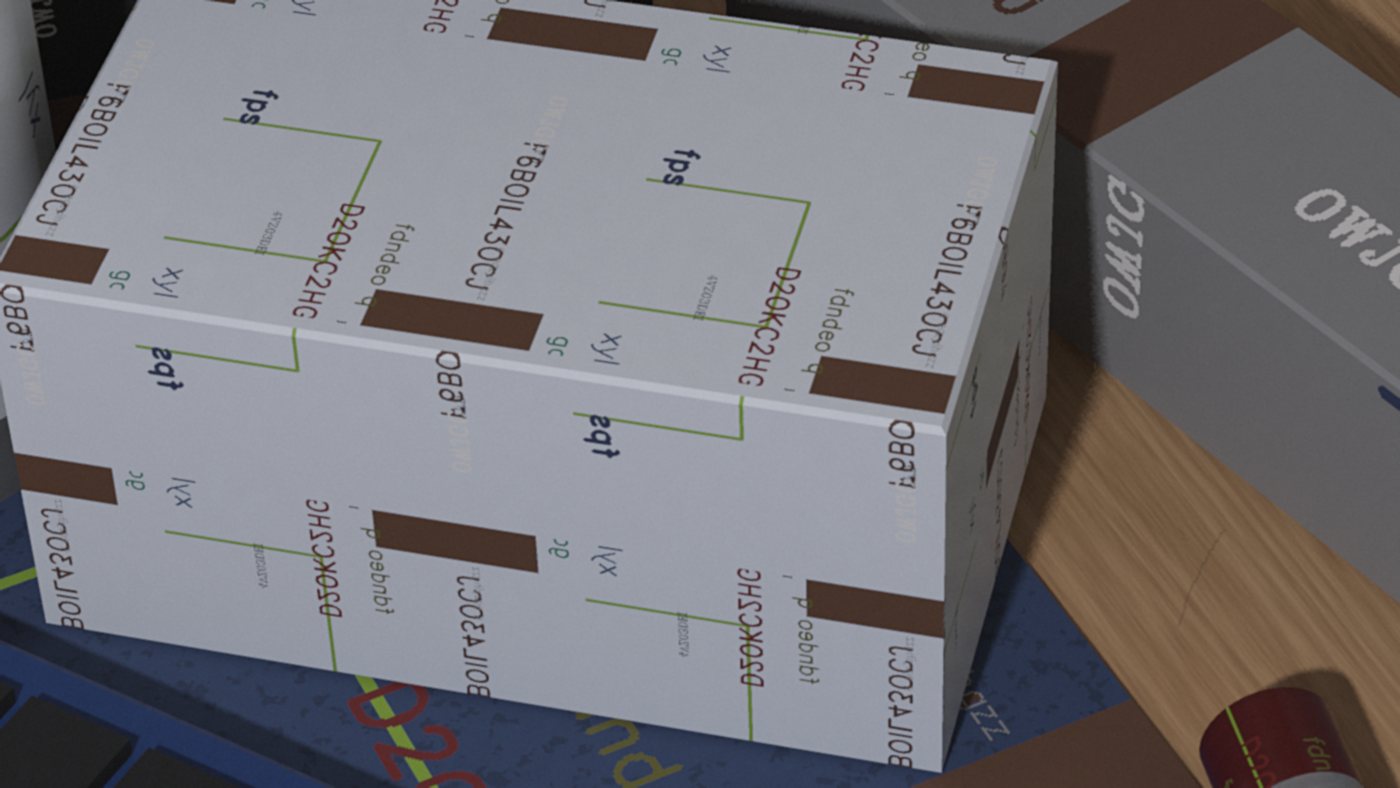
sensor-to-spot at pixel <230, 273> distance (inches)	22.8
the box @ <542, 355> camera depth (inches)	22.3
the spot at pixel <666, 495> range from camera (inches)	22.6
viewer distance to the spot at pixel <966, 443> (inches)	22.6
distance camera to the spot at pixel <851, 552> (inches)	22.6
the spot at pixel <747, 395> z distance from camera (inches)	22.0
